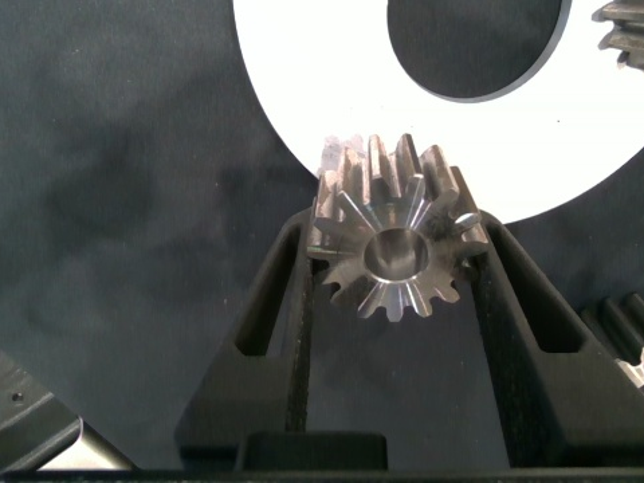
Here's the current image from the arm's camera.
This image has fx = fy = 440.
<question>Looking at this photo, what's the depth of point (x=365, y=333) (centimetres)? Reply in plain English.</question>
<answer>The depth is 18.5 cm.</answer>
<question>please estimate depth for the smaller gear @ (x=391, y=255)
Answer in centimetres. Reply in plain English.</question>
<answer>The camera is 10.4 cm from the smaller gear @ (x=391, y=255).</answer>
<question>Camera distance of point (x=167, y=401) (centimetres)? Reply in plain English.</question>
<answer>Its depth is about 21.9 cm.</answer>
